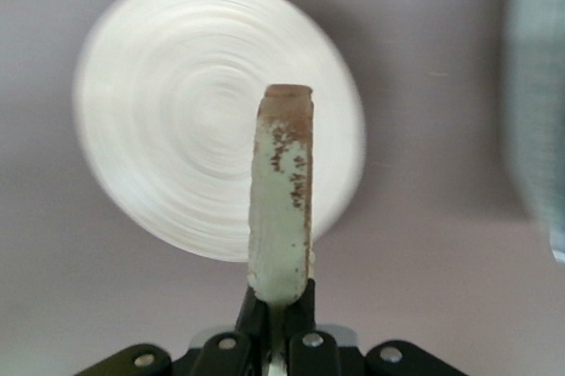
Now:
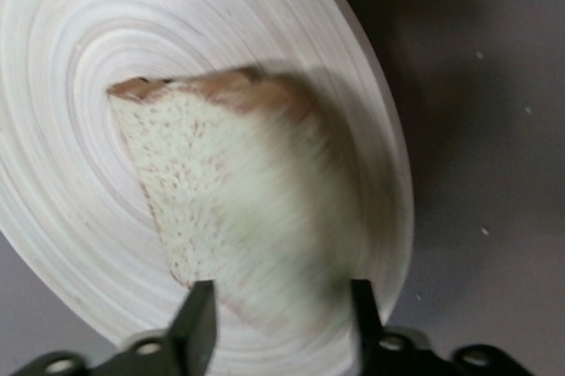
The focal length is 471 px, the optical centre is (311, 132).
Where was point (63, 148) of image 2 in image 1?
[157, 128]
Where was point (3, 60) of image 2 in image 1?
[133, 75]
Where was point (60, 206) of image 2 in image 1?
[145, 164]
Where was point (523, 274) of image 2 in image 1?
[402, 183]
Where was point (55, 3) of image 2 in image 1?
[182, 48]
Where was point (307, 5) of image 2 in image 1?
[329, 65]
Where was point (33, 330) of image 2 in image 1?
[58, 274]
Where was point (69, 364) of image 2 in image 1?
on the gripper
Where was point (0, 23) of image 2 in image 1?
[140, 55]
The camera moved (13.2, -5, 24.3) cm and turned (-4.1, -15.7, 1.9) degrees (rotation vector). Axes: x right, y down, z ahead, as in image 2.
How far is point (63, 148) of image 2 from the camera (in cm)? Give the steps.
In image 1: (157, 128)
Lens distortion: small
Without the rotation = (157, 128) rotated by (4.1, 15.7, -1.9) degrees = (290, 98)
Disparity in x = 290 - 63 = 227 px
Pixels from centre = 290 - 311 = -21 px
Depth = (focal length · move right - pixels from centre · move ahead) / disparity = (471 · 13.2 - (-21) · 24.3) / 227 = (6217.2 - (-510.3)) / 227 = 6727.5 / 227 = 29.6 cm
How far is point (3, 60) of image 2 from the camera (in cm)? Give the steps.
In image 1: (133, 75)
Lens distortion: small
Without the rotation = (133, 75) rotated by (4.1, 15.7, -1.9) degrees = (267, 48)
Disparity in x = 267 - 3 = 264 px
Pixels from centre = 267 - 311 = -44 px
Depth = (focal length · move right - pixels from centre · move ahead) / disparity = (471 · 13.2 - (-44) · 24.3) / 264 = (6217.2 - (-1069.2)) / 264 = 7286.4 / 264 = 27.6 cm
